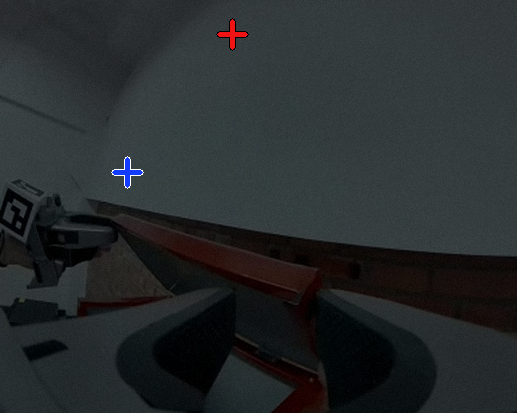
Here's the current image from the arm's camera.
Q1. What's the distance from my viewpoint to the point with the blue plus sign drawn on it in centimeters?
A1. 94.2cm.

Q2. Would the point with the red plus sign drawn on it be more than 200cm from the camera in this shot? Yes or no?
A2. No.

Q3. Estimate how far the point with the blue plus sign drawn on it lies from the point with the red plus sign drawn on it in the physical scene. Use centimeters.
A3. 80.9cm.

